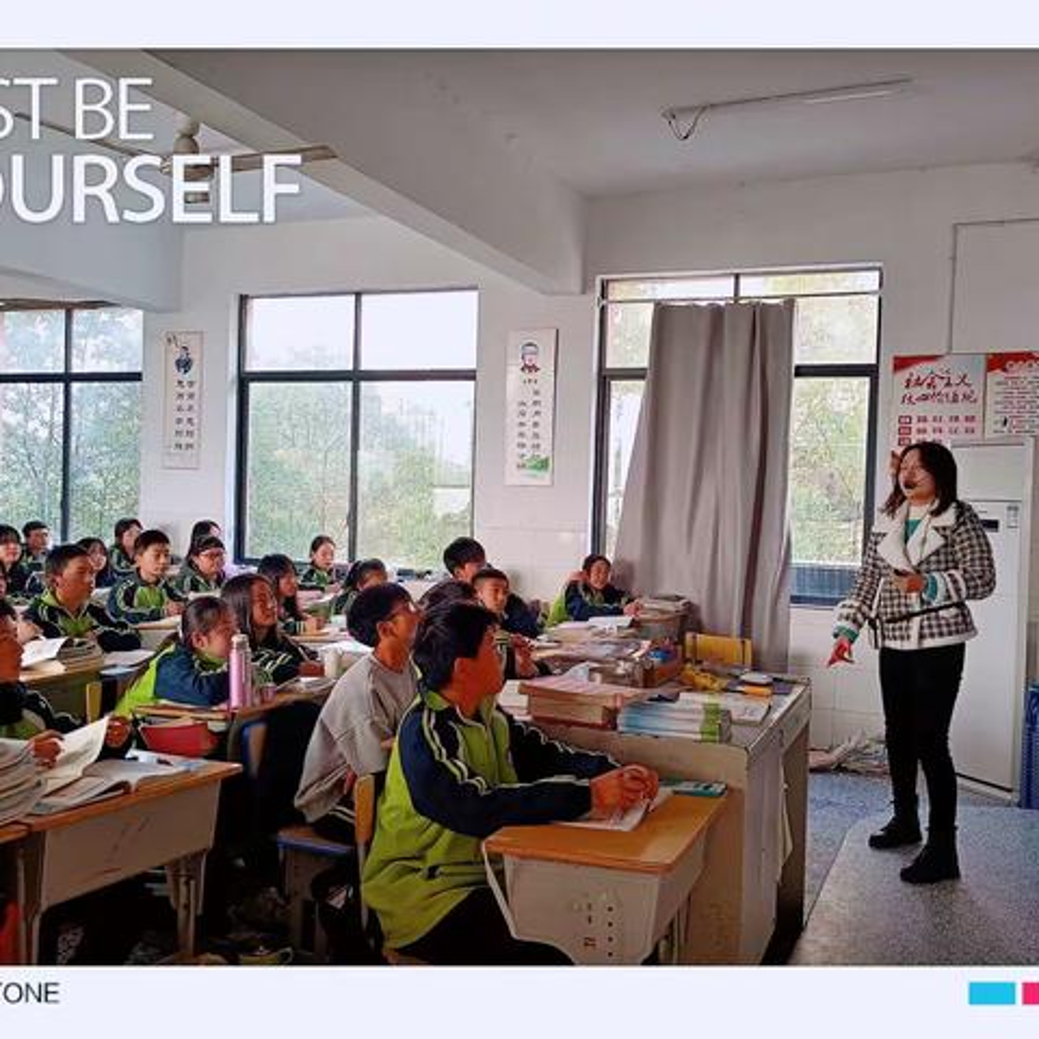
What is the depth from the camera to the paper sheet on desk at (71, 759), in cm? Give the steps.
Edges: (108, 716), (44, 793)
True size across the line of sight ≈ 19.4 cm
Apparent size = √((108 − 44)² + (793 − 716)²) = 100 px
Focal length ≈ 1130 px
Depth = focal length × true size / apparent size = 1130 × 19.4 / 100 = 219.2 cm
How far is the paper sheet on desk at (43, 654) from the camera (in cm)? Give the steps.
Edges: (21, 656), (64, 643)
True size across the line of sight ≈ 13.6 cm
Apparent size = √((64 − 21)² + (656 − 643)²) = 45 px
Depth = focal length × true size / apparent size = 1130 × 13.6 / 45 = 341.5 cm
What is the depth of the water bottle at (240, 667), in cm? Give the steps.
Edges: (240, 633), (240, 709)
True size across the line of sight ≈ 19.6 cm
Apparent size = 709 − 633 = 76 px
Depth = focal length × true size / apparent size = 1130 × 19.6 / 76 = 291.4 cm
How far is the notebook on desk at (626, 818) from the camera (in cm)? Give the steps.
Edges: (566, 826), (671, 789)
True size across the line of sight ≈ 20.3 cm
Apparent size = √((671 − 566)² + (826 − 789)²) = 111 px
Depth = focal length × true size / apparent size = 1130 × 20.3 / 111 = 206.7 cm
